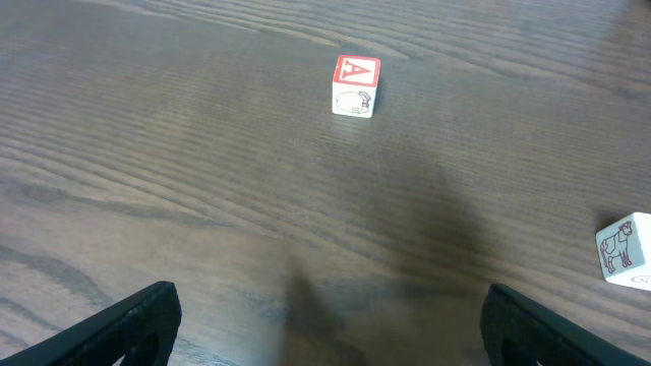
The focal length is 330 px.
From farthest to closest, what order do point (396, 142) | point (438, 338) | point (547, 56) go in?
point (547, 56) → point (396, 142) → point (438, 338)

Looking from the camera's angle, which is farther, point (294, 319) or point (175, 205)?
point (175, 205)

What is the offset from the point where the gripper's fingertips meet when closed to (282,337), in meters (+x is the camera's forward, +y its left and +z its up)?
(0.076, 0.023, -0.046)

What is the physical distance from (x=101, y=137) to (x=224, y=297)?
0.156 m

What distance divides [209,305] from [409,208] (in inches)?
5.11

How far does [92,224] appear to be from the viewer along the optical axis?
0.205 m

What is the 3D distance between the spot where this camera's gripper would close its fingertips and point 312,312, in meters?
0.090

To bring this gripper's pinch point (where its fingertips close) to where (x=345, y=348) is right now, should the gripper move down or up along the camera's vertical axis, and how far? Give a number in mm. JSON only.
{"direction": "down", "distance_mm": 50}

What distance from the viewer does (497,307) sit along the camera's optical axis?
3.43 inches

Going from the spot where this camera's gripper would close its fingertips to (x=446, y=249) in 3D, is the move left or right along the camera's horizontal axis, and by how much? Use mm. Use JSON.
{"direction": "right", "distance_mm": 70}

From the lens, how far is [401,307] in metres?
0.178

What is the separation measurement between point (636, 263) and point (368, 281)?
133 millimetres

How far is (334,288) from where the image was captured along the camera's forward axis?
0.602 ft

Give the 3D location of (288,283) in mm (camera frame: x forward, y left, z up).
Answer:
(185, 22, -56)

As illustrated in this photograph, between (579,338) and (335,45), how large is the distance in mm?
274

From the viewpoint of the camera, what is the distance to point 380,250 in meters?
0.194

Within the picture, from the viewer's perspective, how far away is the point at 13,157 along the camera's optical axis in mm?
231

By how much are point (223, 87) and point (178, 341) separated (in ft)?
0.603

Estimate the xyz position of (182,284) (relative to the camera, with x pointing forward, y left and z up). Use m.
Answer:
(0.186, 0.082, -0.057)

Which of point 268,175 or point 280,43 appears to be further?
point 280,43

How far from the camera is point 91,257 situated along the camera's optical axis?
0.194m

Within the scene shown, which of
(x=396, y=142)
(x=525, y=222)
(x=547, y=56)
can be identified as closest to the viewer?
(x=525, y=222)

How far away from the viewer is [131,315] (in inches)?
2.91

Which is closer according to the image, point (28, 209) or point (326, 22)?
point (28, 209)

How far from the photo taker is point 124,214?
0.208m

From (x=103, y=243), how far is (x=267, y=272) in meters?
0.103

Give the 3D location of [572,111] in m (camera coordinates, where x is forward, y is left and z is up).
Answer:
(0.247, -0.185, 0.055)
